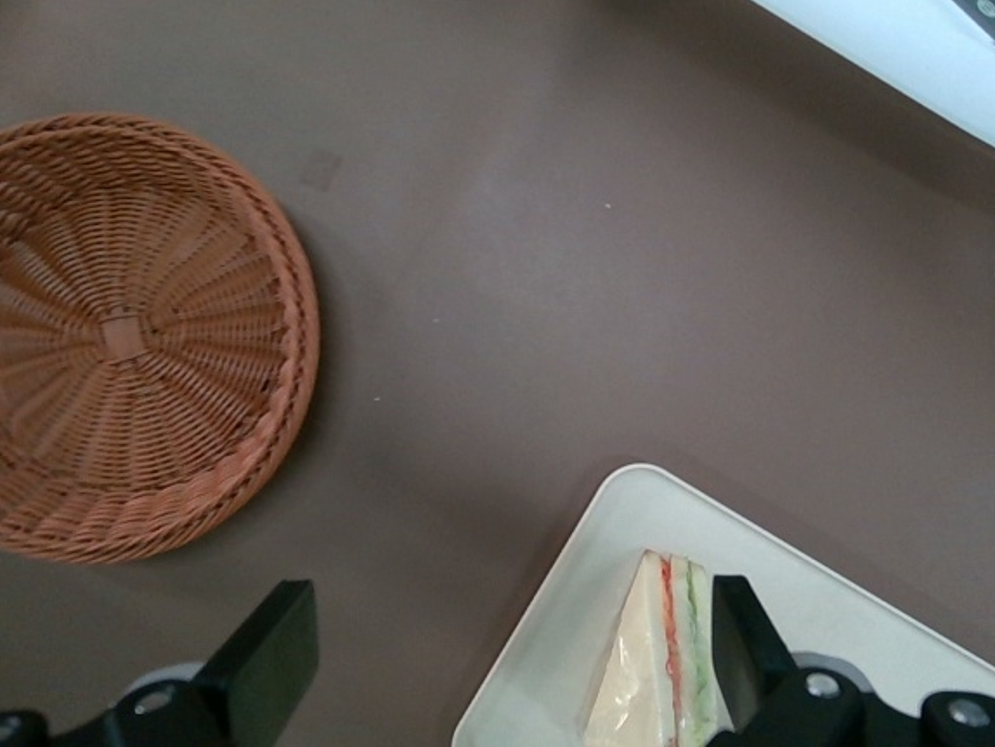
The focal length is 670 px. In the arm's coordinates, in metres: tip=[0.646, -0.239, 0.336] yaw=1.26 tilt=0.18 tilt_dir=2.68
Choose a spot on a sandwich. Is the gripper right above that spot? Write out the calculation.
Sandwich: at (650, 669)
Going straight down, the gripper lands at: (530, 415)
Offset right in the picture ≈ 0.078 m
Offset up in the picture ≈ -0.164 m
Picture right, in the arm's axes = (cos(yaw), sin(yaw)) = (cos(1.26), sin(1.26)) = (0.306, 0.952)
Picture up, in the arm's axes = (-sin(yaw), cos(yaw)) = (-0.952, 0.306)
Move = offset right × picture right + offset up × picture up = 0.078 × (0.306, 0.952) + (-0.164) × (-0.952, 0.306) = (0.180, 0.024) m
Target = tip + move = (0.646, -0.239) + (0.180, 0.024) = (0.826, -0.215) m
Distance to move = √(0.180² + 0.024²) = 0.182 m
Lined up (within 0.02 m)? 0.182 ≥ 0.02, so no
